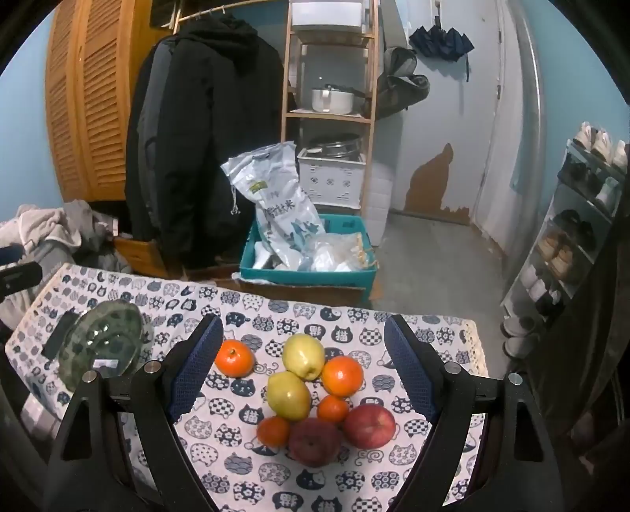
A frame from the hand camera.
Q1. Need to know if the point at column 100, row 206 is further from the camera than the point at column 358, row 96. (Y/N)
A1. Y

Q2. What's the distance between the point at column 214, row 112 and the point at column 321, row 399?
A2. around 712 mm

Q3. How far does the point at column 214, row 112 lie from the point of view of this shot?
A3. around 554 mm

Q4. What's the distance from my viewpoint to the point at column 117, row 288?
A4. around 476 mm

